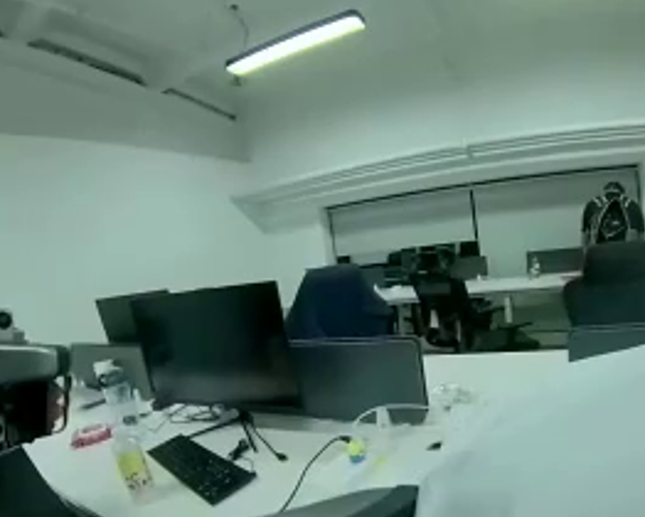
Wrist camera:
Find the depth of point (459, 40). Answer in a sentence.
Along the camera's viewing axis, point (459, 40) is 335 cm out.
Judging from the image, how far is point (555, 94) from point (131, 377)? Answer in a sentence.
The distance of point (555, 94) from point (131, 377) is about 389 cm.
What's the as-the-crow-flies distance from point (459, 40) to point (166, 326)? Answer in a sentence.
A straight line from point (459, 40) to point (166, 326) would be 372 cm long.
From the camera, how far is point (225, 126)? Answer in a sentence.
Along the camera's viewing axis, point (225, 126) is 464 cm out.
Distance from camera: which is greater, point (306, 249) or point (131, 377)? Answer in a sentence.
Out of point (306, 249) and point (131, 377), the one further from the camera is point (306, 249).
Distance of point (166, 326) from the lens? Answer in a sentence.
In this image, the depth of point (166, 326) is roughly 118 cm.
From where this photo was taken, how far away is point (505, 185)? Answer in a sentence.
In camera coordinates, point (505, 185) has a depth of 362 cm.
